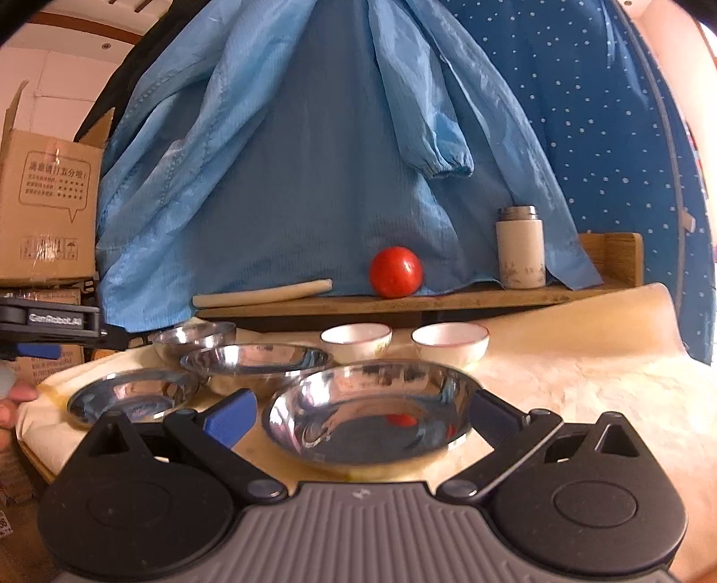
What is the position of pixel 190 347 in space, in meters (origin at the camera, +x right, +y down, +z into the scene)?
(-0.216, 0.047, 0.371)

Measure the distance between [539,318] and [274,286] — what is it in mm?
407

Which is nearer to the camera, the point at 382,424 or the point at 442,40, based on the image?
the point at 382,424

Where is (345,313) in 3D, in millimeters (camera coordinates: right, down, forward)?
(-27, 5, 469)

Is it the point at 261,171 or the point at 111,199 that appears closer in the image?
the point at 111,199

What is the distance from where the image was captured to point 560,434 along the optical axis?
7.2cm

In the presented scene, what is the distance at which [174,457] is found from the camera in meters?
0.074

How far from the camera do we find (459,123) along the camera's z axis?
1.326 feet

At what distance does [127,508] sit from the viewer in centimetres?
4.0

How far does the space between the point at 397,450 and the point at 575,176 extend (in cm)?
47.3

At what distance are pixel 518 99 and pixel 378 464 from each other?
509mm

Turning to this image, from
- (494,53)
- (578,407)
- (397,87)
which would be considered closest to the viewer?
(578,407)

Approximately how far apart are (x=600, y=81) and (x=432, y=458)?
0.573 meters

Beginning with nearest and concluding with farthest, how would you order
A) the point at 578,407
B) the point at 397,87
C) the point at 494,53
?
1. the point at 578,407
2. the point at 397,87
3. the point at 494,53

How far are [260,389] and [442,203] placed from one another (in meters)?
0.352

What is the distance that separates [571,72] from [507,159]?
0.686ft

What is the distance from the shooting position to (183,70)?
328 millimetres

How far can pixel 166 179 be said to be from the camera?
335 mm

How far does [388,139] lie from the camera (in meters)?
0.407

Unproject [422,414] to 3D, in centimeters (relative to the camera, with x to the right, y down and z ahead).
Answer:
(4.7, 8.4, 25.7)

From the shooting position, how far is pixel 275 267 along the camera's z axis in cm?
53.1

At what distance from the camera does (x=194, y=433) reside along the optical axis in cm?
7.3

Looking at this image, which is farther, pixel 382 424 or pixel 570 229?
pixel 570 229
